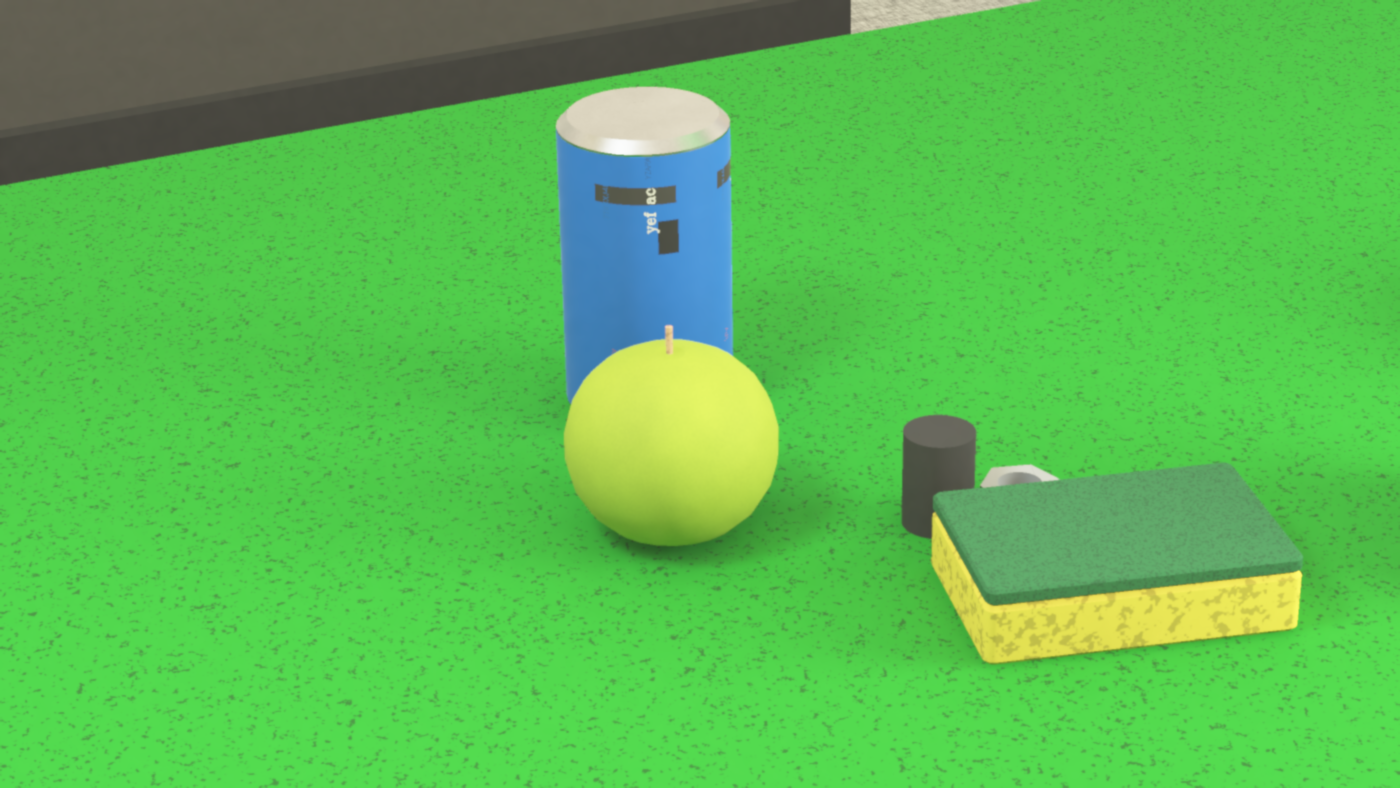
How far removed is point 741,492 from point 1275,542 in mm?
184

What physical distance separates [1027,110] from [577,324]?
405 millimetres

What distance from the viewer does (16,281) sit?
1.221 meters

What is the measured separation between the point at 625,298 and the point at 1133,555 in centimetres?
23.0

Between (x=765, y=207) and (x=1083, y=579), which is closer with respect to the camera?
(x=1083, y=579)

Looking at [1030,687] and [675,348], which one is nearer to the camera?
[1030,687]

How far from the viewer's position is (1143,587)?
36.15 inches

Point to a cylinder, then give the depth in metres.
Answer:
(934, 466), 0.987 metres

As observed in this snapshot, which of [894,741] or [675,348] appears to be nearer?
[894,741]

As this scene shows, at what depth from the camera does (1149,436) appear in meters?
1.070

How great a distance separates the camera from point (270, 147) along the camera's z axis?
1.363 metres

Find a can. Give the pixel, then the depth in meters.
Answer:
(643, 223), 1.034 meters

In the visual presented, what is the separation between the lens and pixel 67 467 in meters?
1.061

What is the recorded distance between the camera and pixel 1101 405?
1095mm

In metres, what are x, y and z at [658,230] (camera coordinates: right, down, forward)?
(-0.016, -0.061, 1.036)

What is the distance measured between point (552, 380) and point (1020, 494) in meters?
0.235

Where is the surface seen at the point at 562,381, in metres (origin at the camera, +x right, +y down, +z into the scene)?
(-0.056, -0.005, 1.122)

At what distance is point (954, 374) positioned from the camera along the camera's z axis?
112.2 cm

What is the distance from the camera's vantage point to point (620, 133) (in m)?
1.031
